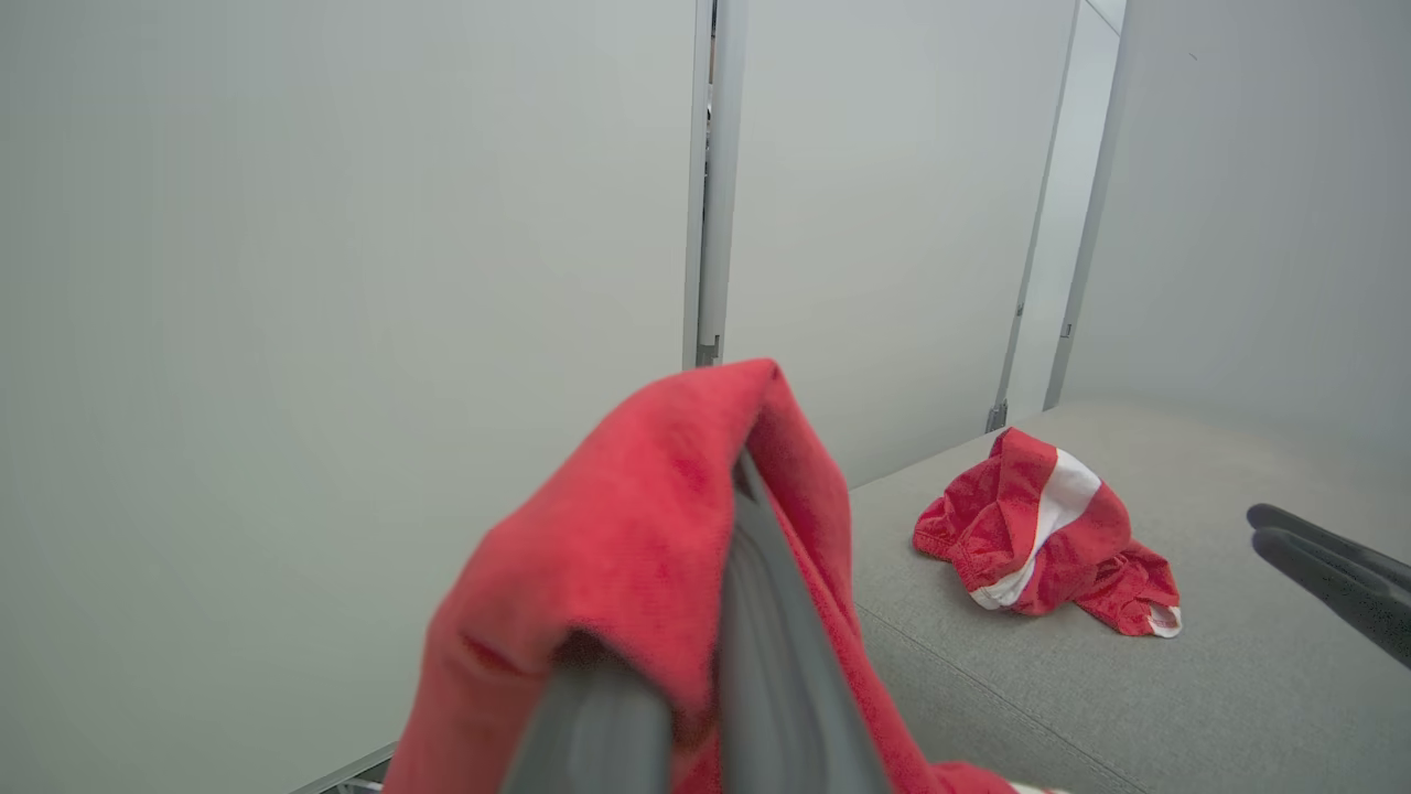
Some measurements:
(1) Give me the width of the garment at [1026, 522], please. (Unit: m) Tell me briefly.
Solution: About 0.123 m across.
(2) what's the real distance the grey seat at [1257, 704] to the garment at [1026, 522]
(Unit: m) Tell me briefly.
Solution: Somewhere around 0.185 m.
